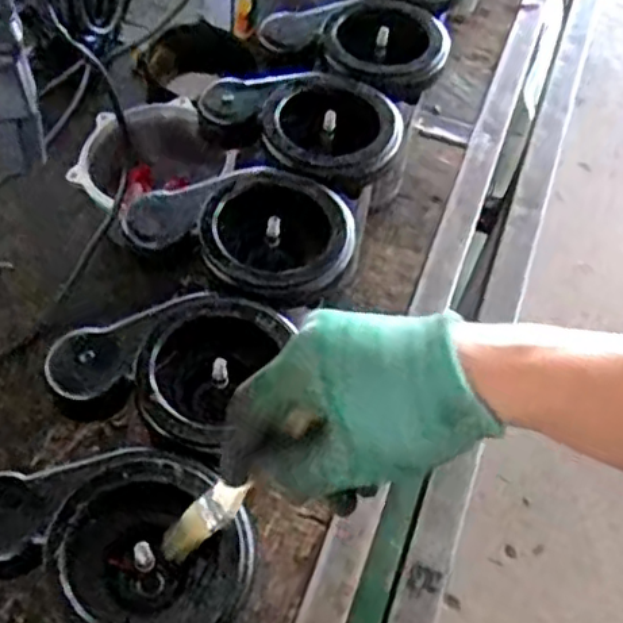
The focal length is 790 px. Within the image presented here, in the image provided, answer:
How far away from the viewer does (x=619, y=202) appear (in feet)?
6.287

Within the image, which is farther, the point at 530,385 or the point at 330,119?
the point at 330,119

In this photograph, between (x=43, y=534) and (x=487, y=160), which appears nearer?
(x=43, y=534)

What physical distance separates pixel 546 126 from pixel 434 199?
16.8cm

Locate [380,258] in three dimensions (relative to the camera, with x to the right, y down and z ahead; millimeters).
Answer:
(68, -53, 794)

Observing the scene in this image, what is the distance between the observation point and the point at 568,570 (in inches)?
57.59

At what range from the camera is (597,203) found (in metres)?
1.880

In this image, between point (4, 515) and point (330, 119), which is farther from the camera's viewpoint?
point (330, 119)

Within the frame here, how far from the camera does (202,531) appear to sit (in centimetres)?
44.2

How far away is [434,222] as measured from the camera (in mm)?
836

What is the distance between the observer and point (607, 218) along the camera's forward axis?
73.37 inches

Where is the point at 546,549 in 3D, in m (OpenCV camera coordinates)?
(0.423, 0.430, 1.469)

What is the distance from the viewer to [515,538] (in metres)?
1.472

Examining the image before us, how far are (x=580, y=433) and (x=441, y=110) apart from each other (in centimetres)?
63.9

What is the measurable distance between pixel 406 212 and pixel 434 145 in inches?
4.87

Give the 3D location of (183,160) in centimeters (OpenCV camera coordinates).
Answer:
(-13.4, -15.8, 81.5)

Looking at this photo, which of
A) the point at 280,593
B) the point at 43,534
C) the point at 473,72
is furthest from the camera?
the point at 473,72

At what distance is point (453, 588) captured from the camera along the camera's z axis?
1.410 m

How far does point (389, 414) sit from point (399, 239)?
0.476 metres

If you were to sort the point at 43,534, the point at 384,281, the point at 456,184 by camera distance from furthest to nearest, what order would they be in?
the point at 456,184, the point at 384,281, the point at 43,534

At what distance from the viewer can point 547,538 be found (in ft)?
4.816

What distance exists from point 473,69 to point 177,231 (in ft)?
1.875

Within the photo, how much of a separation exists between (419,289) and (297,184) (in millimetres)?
228
